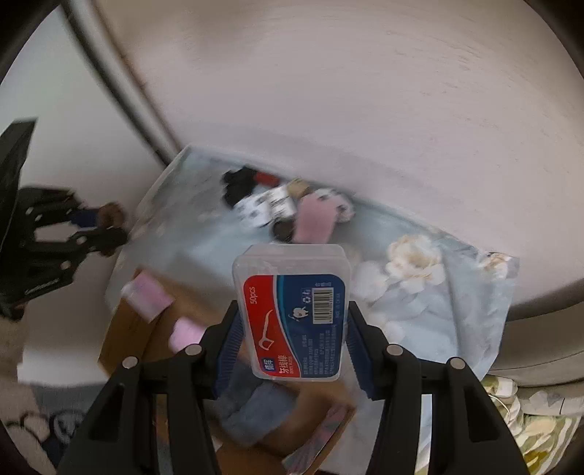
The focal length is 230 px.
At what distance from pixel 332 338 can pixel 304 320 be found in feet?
0.06

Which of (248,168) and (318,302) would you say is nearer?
(318,302)

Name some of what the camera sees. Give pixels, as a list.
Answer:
- clear floss box (295, 318)

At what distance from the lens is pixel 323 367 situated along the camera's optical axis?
0.373 ft

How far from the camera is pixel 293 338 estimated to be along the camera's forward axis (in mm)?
108

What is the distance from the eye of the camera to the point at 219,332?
0.09m

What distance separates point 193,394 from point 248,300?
0.182ft

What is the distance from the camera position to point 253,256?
0.10m

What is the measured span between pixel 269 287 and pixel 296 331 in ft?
0.09

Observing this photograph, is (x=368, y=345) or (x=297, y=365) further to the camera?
(x=297, y=365)

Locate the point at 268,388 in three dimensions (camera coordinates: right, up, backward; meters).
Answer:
(-0.032, -0.193, -0.264)

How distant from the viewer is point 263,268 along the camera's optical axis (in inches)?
3.96

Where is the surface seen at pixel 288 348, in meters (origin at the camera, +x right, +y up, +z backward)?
(-0.002, -0.053, -0.111)

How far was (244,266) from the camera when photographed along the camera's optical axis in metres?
0.10

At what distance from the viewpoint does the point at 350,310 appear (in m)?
0.11

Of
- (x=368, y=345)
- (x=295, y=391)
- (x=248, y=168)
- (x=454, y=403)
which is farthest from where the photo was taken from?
(x=248, y=168)

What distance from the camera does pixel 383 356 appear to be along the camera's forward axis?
7.3 centimetres

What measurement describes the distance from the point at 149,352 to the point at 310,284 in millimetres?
407
